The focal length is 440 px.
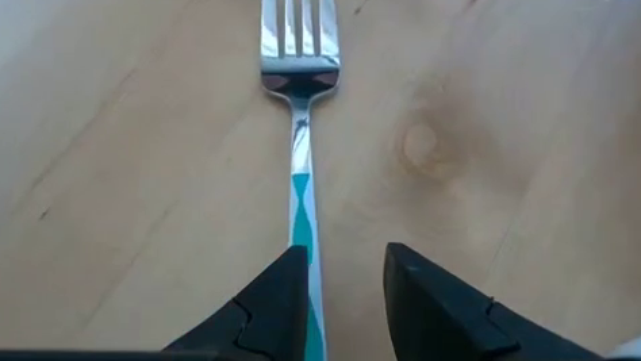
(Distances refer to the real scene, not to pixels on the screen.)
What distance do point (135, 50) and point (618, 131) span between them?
173 millimetres

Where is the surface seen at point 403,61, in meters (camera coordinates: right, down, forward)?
(0.030, -0.043, 0.161)

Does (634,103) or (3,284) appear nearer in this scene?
(3,284)

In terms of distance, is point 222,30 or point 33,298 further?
point 222,30

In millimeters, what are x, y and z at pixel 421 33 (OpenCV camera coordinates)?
(37, -55, 166)

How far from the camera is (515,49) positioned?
162 mm

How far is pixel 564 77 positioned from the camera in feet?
0.517

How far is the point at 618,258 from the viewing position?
5.20 inches

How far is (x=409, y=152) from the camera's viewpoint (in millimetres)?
147

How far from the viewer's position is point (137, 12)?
0.567ft

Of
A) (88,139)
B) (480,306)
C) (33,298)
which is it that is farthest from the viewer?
(88,139)

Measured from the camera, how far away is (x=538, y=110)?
152 mm

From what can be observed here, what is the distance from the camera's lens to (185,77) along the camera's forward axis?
16.0 centimetres

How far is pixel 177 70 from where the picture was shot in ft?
0.529

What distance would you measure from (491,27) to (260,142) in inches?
3.79

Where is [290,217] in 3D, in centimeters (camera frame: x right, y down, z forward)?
(-1.0, 1.1, 13.7)

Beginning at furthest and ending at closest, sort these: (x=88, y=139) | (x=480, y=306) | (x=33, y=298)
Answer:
(x=88, y=139) → (x=33, y=298) → (x=480, y=306)

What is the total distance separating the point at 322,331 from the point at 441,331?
2.38 inches

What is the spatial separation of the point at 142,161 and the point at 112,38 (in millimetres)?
58

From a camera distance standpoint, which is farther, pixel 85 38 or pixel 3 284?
pixel 85 38

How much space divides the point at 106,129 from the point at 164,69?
31 mm

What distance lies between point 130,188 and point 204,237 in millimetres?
32

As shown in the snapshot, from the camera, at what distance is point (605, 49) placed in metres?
0.162
